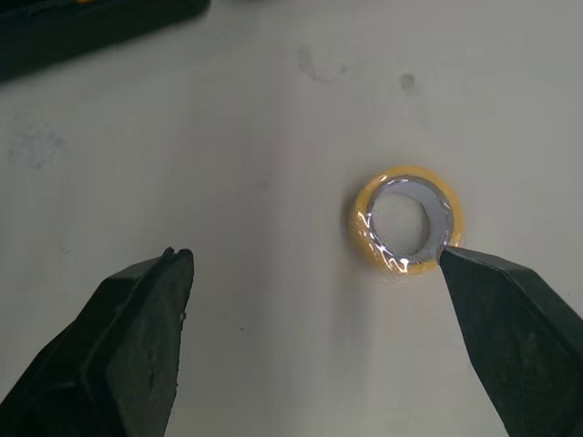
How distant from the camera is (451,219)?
17.1 centimetres

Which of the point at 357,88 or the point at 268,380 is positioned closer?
the point at 268,380

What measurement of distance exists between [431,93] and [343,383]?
150 millimetres

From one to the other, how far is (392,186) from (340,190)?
26mm

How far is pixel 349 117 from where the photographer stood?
0.18 metres

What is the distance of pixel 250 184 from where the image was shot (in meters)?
0.17

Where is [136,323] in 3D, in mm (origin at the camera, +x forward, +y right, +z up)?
(62, -27, -18)

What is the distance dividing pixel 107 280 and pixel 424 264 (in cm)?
13.7

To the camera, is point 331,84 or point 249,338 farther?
point 331,84

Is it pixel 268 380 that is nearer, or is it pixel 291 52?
pixel 268 380

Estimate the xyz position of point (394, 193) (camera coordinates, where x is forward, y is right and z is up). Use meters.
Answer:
(0.174, 0.050, 0.013)

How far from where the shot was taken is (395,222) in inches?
6.73

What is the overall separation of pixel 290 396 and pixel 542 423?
0.10 metres

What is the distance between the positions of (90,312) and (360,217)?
127 millimetres

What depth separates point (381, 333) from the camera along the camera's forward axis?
159 millimetres

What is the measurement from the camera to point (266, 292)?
0.16 m

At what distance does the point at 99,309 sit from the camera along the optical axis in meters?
0.06

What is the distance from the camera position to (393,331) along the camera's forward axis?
0.16 metres

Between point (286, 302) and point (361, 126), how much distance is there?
0.10 m

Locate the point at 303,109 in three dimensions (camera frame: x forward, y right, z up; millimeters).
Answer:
(183, 6, 56)

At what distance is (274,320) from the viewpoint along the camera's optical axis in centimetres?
15.8
